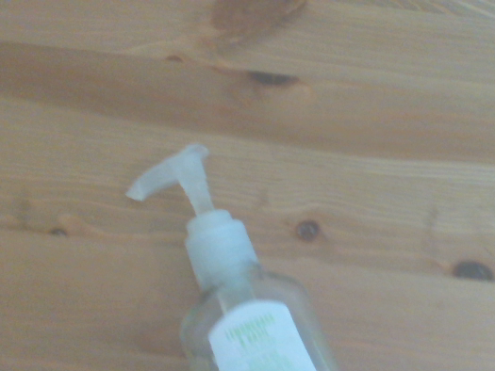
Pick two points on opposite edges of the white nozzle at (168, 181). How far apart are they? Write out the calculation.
True span ~ 3.2 cm
Edge pixels: (132, 185), (205, 178)
Span in pixels = sqrt((205 - 132)**2 + (185 - 178)**2) = 73 px
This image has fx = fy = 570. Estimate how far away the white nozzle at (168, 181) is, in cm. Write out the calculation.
Depth = focal length * true span / span in pixels = 570 * 3.2 / 73 = 25.0 cm
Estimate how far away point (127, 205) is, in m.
0.252
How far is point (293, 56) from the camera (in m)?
0.280
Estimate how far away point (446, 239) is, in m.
0.257
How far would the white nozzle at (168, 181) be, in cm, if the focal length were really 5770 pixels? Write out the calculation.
Depth = focal length * true span / span in pixels = 5770 * 3.2 / 73 = 252.9 cm
